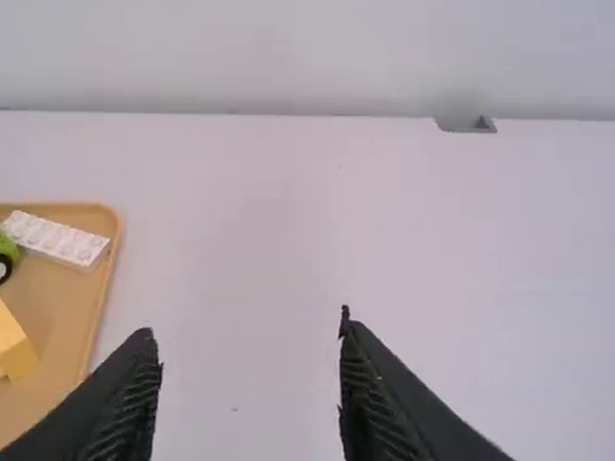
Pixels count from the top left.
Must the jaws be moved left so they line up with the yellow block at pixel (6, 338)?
Yes

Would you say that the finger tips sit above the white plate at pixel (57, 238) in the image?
No

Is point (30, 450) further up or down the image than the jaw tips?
Down

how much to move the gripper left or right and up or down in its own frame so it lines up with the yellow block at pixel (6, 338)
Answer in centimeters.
14.9 cm to the left, 13.9 cm down

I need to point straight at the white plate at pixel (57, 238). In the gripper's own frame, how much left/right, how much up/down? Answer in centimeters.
15.6 cm to the left, 13.6 cm down

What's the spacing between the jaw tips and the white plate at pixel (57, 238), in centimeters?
32.3 cm

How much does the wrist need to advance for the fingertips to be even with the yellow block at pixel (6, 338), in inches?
5.6 in

